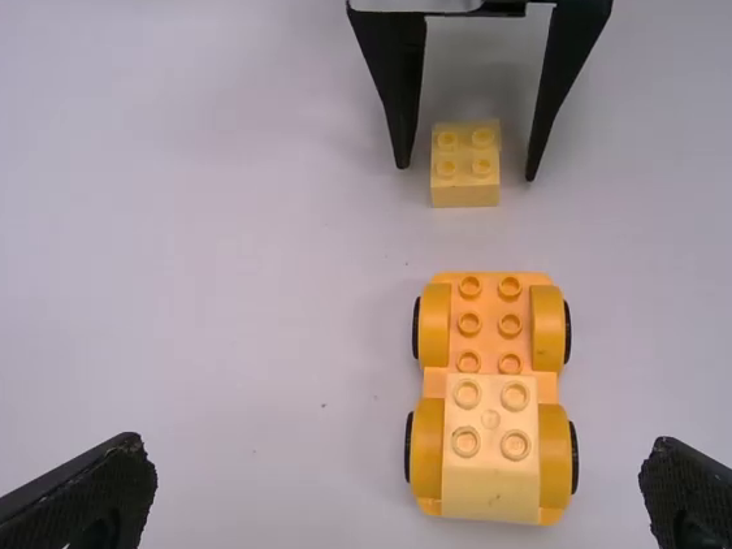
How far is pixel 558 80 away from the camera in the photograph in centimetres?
20.1

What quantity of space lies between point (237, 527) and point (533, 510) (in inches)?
4.71

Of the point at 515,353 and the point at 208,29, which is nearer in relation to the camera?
the point at 515,353

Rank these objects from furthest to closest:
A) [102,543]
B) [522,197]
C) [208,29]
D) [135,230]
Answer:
[208,29] → [135,230] → [522,197] → [102,543]

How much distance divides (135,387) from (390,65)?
18.7 cm

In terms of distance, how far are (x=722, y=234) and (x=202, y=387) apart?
0.245 meters

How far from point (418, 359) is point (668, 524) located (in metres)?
0.141

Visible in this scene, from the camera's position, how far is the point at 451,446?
167 millimetres

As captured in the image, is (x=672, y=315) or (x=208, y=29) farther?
(x=208, y=29)

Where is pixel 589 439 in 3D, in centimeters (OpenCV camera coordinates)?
(8.8, 6.5, 19.4)

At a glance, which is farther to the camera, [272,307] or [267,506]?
[272,307]

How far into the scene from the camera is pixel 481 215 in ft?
0.800

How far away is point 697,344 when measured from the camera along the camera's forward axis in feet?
0.658

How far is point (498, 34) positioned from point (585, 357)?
0.631ft

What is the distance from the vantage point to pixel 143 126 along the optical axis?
31.3 cm

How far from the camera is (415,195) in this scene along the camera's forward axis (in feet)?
0.838

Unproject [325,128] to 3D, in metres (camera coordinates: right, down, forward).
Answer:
(-0.022, -0.081, 0.285)

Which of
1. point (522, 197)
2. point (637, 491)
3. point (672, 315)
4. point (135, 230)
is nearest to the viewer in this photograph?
point (637, 491)

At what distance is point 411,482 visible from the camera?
0.577 feet

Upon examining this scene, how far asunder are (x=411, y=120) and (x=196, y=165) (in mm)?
127

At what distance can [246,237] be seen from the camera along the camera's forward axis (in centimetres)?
26.5

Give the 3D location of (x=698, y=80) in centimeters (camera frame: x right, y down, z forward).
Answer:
(17.2, -10.1, 25.2)

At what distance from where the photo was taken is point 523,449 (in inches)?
6.37
